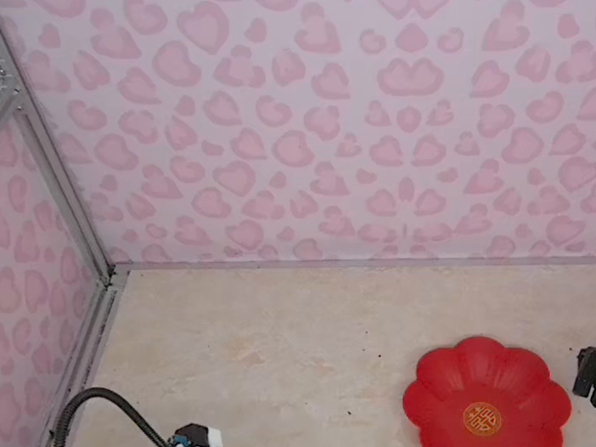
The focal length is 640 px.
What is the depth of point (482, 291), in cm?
119.2
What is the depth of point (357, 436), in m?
0.994
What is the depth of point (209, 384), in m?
1.071
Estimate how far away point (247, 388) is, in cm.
106.3
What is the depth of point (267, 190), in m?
1.143
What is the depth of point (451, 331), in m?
1.133
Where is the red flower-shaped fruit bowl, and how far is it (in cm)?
(491, 410), 102.3 cm
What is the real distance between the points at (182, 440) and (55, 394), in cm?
52.0
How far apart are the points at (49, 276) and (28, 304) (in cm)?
8.0
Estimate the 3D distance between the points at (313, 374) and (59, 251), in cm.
51.0
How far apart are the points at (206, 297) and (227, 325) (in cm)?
9.4
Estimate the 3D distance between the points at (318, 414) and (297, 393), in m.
0.055
